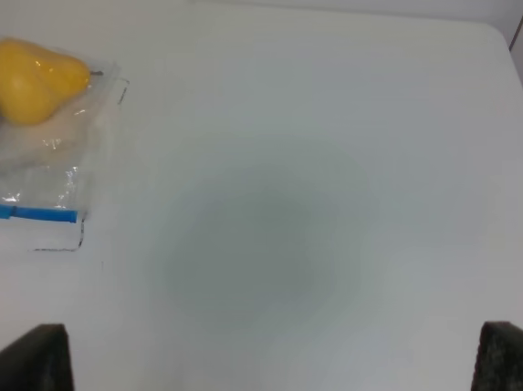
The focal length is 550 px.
Along the gripper's forward direction, how far do the fingertips have left to the yellow fruit located at 31,79, in meters?
~0.399m
Advance the TCP 0.6m along its approach direction: would it remain short of the blue seal strip located at 15,211? Reply YES or NO.
NO
How far do the fingertips need to slide left or right to match up with the yellow fruit located at 31,79, in meters?
0.196m left
From the hand camera, give the yellow fruit located at 31,79's vertical offset from the gripper centerline. (in meters)
0.004m up
